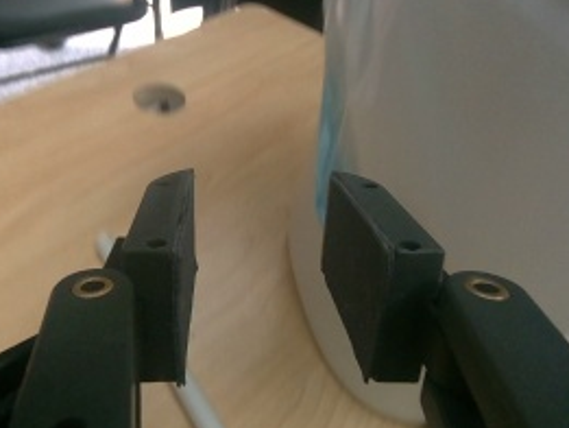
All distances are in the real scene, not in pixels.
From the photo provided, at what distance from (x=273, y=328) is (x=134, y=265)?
0.768 feet

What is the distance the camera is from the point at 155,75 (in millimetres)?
458

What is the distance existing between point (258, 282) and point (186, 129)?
0.544 ft

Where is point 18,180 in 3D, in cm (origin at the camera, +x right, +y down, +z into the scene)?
(-20.0, -2.5, 33.0)

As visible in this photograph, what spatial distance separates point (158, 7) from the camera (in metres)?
0.97

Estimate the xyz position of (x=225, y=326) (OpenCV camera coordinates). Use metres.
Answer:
(-0.037, 0.069, 0.293)

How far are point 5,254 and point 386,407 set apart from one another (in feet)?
0.82

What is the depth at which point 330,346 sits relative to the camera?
0.938ft

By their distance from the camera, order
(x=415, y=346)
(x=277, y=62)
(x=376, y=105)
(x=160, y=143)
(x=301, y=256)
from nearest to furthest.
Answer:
(x=415, y=346) < (x=376, y=105) < (x=301, y=256) < (x=160, y=143) < (x=277, y=62)

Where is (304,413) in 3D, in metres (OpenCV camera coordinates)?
(0.010, 0.110, 0.269)

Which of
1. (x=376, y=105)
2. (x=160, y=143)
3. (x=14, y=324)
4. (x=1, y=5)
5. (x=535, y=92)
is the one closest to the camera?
(x=535, y=92)

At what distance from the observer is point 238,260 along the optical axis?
32.8 cm

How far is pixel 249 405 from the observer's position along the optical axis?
264 millimetres

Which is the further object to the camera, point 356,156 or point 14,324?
point 14,324

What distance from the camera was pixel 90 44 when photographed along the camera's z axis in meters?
1.39

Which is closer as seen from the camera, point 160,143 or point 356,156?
point 356,156

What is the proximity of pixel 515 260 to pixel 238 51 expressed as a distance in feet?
1.43

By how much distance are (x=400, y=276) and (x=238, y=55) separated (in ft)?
1.57

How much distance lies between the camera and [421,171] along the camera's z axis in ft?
0.54

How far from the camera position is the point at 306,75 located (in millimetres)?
516

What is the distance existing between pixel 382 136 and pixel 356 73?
2.7 cm

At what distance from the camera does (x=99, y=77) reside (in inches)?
17.20

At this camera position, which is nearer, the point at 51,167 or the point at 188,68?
the point at 51,167
